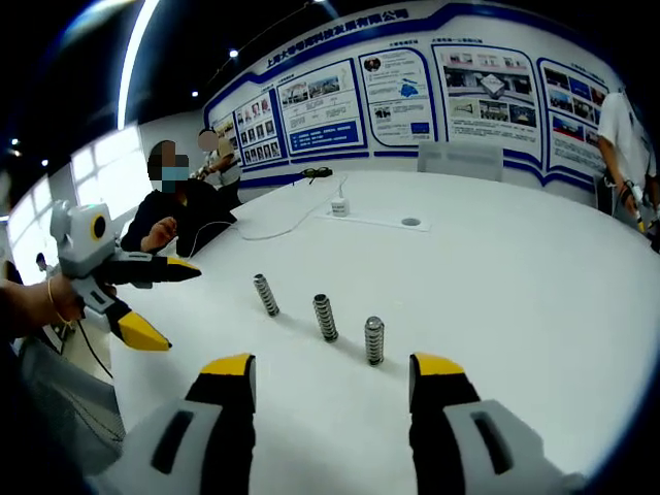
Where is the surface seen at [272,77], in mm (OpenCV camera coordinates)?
(-835, -2426, 2146)

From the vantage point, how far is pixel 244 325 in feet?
0.823

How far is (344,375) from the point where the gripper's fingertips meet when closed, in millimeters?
72

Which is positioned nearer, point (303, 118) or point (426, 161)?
point (426, 161)

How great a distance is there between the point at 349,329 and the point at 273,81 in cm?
323.9

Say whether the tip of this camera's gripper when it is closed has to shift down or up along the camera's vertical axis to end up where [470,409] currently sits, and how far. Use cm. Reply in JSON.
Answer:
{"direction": "up", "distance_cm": 1.7}

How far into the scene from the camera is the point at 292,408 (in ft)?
0.499

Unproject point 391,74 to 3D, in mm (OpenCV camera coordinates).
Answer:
(553, -1728, 1490)

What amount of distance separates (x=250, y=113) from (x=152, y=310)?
11.455 ft

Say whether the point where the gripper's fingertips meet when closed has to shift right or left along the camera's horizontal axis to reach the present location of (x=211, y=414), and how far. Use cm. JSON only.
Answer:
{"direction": "left", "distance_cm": 4.6}

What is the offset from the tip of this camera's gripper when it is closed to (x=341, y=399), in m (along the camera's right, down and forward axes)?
(0.003, 0.063, 0.031)

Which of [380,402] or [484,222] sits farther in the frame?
[484,222]

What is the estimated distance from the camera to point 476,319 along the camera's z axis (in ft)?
0.650

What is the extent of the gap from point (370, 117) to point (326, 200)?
1.789 m

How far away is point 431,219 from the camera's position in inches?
17.36

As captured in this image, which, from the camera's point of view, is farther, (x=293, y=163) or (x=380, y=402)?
(x=293, y=163)

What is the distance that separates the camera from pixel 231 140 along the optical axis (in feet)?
10.710

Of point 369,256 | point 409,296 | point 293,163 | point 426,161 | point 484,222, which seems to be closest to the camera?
point 409,296

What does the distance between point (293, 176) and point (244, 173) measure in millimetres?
1246

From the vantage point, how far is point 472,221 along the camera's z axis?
40.7cm

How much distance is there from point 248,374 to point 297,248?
34.1 cm

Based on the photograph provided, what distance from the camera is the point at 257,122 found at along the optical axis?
2.717 meters

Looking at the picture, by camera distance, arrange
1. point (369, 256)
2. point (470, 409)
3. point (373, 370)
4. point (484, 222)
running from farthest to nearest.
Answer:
point (484, 222) → point (369, 256) → point (373, 370) → point (470, 409)

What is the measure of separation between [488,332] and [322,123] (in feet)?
8.638

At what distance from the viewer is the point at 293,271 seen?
344 mm

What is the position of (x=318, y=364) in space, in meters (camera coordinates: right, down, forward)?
(-0.015, 0.107, 0.193)

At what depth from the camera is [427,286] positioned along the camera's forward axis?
0.264m
